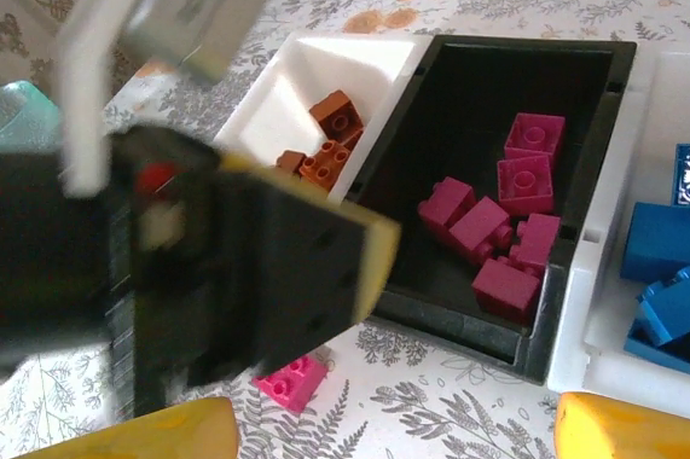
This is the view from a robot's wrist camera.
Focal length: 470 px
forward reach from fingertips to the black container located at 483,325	12.4 cm
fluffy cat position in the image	no fluffy cat visible
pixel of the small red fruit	no small red fruit in view
